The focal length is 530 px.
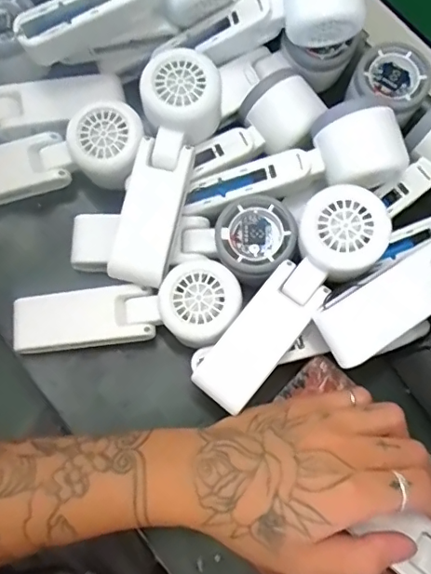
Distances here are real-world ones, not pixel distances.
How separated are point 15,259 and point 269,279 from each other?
19.7 centimetres

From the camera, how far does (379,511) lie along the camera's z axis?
0.938 ft

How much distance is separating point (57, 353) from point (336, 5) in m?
0.318

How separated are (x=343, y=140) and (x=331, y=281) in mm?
100

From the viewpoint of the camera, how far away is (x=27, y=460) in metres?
0.319

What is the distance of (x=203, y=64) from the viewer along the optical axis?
0.372m

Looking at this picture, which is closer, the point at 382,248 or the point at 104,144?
the point at 382,248

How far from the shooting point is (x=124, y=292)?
378 mm

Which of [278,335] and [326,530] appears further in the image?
[278,335]

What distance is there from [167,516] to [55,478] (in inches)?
2.71

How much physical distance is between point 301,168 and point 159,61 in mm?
125

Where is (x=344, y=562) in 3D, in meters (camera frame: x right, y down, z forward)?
(0.072, 0.152, 0.298)

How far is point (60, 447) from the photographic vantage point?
1.070 feet

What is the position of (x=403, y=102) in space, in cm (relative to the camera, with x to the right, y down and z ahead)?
(14.5, -14.3, 40.7)

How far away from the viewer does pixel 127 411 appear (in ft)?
1.337

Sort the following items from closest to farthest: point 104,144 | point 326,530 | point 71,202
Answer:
point 326,530 → point 104,144 → point 71,202

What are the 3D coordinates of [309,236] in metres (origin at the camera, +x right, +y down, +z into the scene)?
(0.061, -0.033, 0.342)

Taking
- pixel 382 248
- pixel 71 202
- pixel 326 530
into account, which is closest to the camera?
pixel 326 530

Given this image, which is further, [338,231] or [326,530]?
[338,231]

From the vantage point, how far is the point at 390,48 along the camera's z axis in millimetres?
417

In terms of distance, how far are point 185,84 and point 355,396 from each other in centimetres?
24.0

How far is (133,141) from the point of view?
37.7 cm

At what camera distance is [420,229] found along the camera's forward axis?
39.5 centimetres
